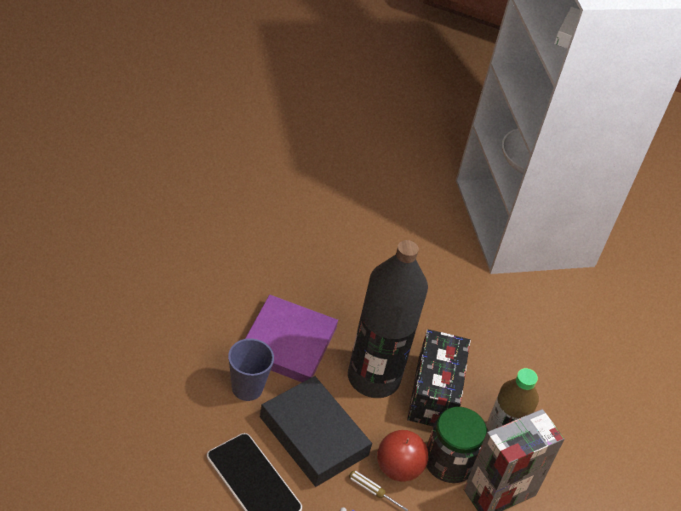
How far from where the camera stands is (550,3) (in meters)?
1.889

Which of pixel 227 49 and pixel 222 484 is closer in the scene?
pixel 222 484

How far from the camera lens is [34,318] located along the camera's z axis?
6.111 ft

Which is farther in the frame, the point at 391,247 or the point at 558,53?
the point at 391,247

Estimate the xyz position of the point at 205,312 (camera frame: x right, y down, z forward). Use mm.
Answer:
(-224, 94, 1918)

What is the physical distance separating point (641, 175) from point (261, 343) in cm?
92.9

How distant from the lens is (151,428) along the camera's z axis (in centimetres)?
175.4

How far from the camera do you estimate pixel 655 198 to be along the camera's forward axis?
7.396ft

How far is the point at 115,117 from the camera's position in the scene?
2203 mm

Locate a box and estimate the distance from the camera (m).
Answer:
[293, 336], 1.879 m

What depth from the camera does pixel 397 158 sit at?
2232 millimetres

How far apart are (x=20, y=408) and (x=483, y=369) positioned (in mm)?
743

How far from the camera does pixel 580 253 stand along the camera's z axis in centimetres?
206.9

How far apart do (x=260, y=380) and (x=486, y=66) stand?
3.328 feet

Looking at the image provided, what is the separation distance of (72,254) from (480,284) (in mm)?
709

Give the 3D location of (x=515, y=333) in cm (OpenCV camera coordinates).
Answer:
(30.0, 13.3, 197.7)

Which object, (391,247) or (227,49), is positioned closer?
(391,247)

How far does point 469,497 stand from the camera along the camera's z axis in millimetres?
1745

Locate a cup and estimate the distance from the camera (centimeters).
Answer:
[250, 363], 182.0 centimeters
